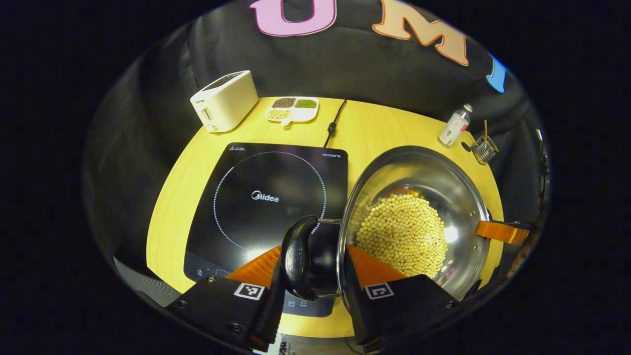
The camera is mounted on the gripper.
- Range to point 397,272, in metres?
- 0.082 metres.
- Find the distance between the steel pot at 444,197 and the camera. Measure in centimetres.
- The steel pot at 444,197 sits about 20.1 centimetres away.
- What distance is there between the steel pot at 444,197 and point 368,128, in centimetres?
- It comes to 28.1 centimetres.
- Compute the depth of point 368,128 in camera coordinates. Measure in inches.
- Roughly 15.4 inches.
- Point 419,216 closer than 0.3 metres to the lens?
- Yes
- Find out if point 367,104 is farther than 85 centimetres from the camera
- No
